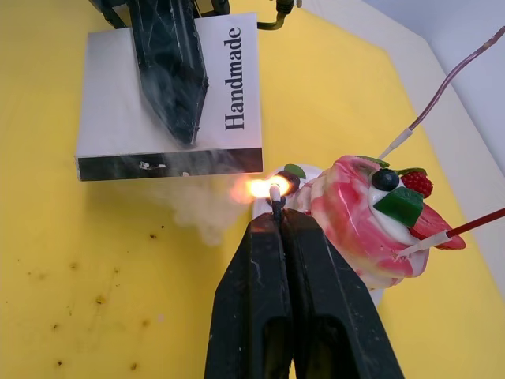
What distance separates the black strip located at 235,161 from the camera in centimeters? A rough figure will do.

~13 cm

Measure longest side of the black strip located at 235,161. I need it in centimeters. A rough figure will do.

~8 cm

